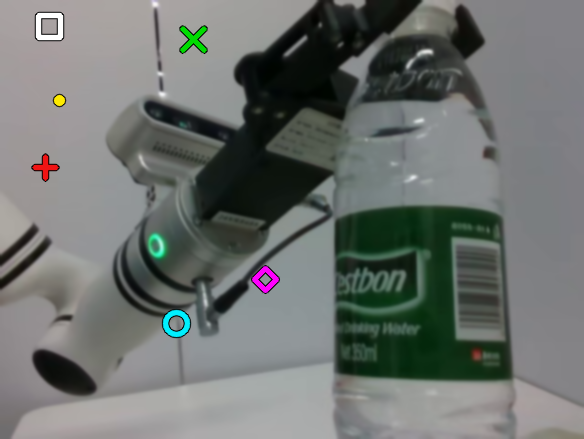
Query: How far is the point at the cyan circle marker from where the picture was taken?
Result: Roughly 77.2 cm.
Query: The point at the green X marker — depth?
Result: Roughly 76.2 cm.
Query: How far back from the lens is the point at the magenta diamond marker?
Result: Roughly 80.1 cm.
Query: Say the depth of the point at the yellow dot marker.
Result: Roughly 71.8 cm.
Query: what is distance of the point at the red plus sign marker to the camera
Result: Roughly 71.6 cm.
